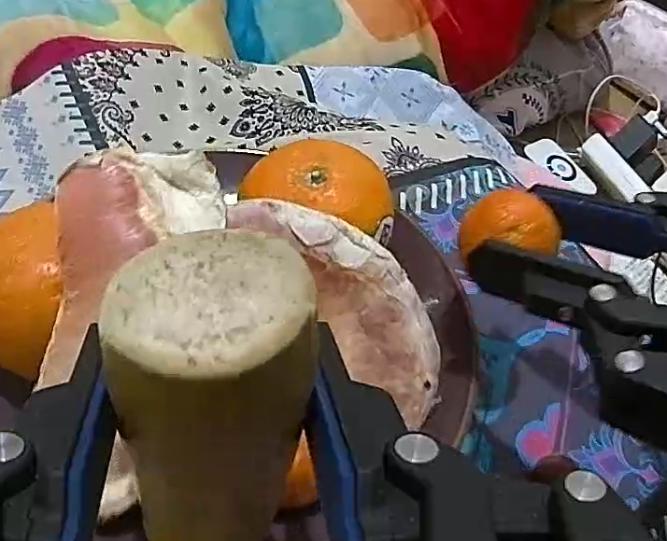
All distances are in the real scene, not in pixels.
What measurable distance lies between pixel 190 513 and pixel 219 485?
0.056 ft

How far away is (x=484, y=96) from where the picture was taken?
0.620 metres

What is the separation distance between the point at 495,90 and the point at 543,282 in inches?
20.34

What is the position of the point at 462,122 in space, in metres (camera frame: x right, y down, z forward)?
(0.129, -0.138, 0.536)

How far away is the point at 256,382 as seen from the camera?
0.289ft

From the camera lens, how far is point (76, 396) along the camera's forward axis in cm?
8.8

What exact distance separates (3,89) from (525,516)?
39.5cm

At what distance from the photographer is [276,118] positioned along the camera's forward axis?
1.174ft

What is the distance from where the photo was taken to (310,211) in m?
0.195

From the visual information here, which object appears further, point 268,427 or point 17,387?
point 17,387

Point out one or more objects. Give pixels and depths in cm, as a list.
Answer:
- brown plate (459,330): 22.2 cm
- yellow-green cut cane stalk (211,339): 8.9 cm

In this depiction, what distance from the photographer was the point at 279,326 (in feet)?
0.302

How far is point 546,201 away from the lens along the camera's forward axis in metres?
0.199

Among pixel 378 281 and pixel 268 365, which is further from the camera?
pixel 378 281

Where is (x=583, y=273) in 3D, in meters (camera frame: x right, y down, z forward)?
(0.073, 0.003, 0.157)

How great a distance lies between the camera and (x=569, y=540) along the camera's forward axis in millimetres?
68

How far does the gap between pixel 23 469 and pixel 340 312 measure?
0.434 ft
